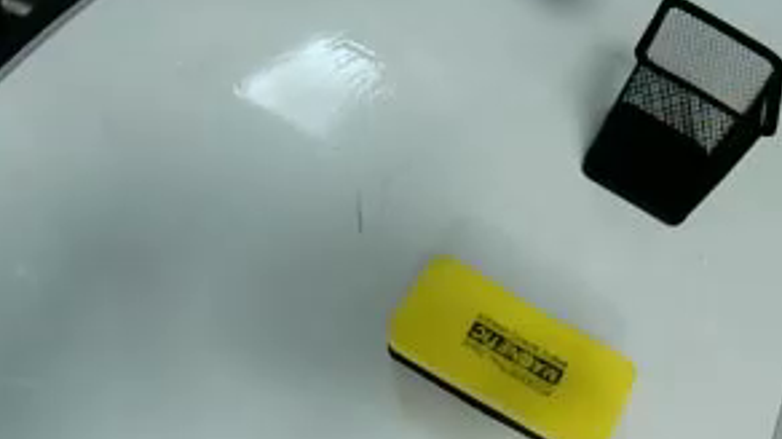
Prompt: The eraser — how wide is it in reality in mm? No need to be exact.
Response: 51

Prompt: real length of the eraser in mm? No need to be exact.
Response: 111

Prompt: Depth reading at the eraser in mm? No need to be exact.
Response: 243

